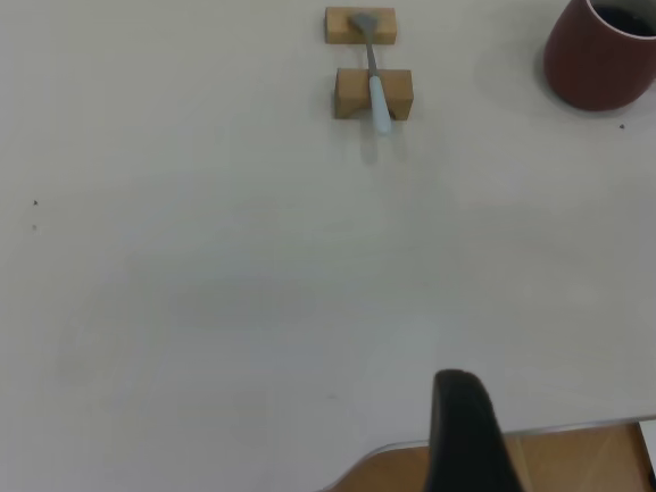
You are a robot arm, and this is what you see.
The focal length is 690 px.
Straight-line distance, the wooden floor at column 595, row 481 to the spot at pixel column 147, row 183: 1.185m.
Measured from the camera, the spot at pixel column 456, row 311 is 0.501m away.
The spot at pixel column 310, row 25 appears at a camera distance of 0.618m.
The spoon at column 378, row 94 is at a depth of 0.540m.
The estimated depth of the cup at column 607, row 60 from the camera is 0.544m.
